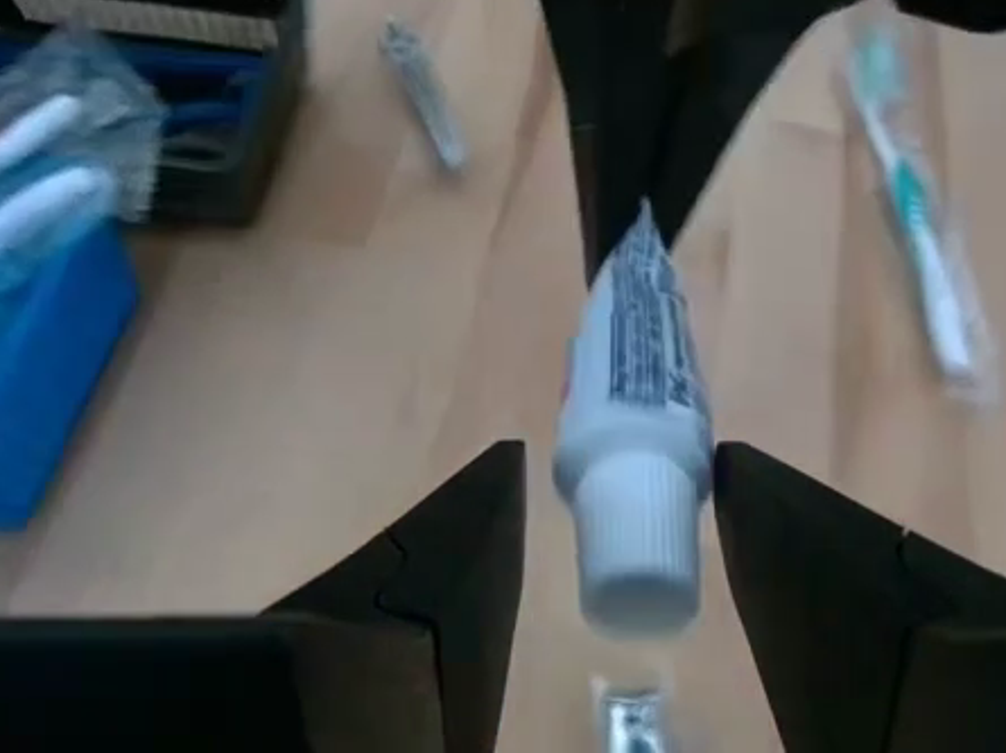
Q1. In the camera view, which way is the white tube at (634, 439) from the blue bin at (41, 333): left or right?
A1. right

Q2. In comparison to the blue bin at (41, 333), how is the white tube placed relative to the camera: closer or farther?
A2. closer

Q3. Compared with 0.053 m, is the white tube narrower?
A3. yep

